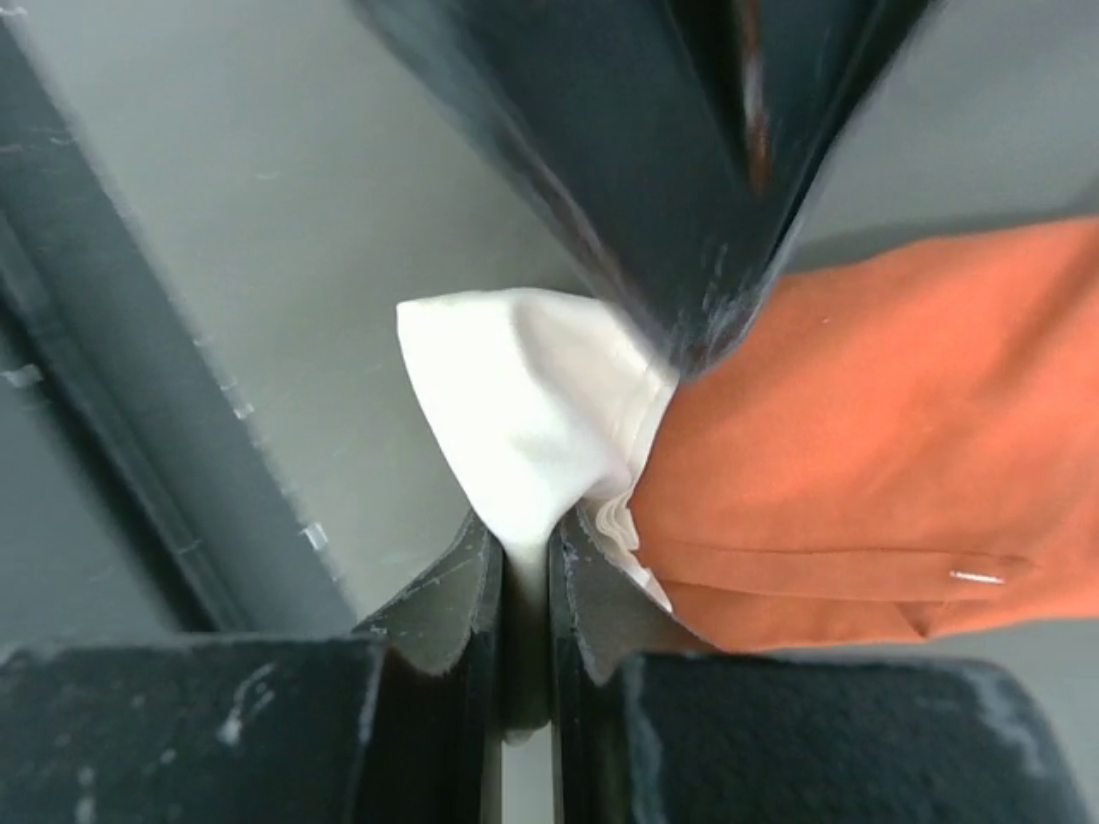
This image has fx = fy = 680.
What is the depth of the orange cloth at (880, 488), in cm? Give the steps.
Physical span: about 8.1 cm
Opposite edges: (851, 267), (901, 638)
Span in the image = sqrt((901 - 851)^2 + (638 - 267)^2) = 374 px
Distance from the camera = focal length * physical span / span in the image = 680 * 8.1 / 374 = 14.7 cm
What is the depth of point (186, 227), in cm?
15.4
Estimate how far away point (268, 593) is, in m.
0.166
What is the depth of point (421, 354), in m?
0.119
